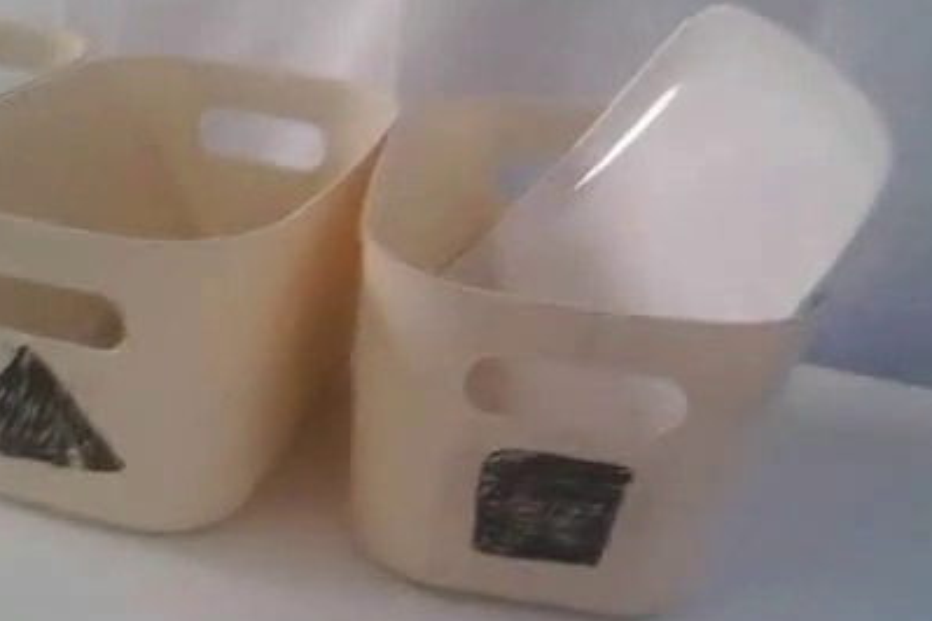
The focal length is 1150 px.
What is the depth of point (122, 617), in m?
0.463
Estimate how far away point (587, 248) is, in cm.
59.5
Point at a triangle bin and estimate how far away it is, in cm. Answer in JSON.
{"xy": [246, 302], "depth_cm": 46.9}
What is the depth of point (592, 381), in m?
0.446
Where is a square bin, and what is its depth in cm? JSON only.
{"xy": [433, 454], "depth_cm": 46.1}
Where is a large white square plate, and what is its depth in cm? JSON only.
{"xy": [708, 173], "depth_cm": 52.5}
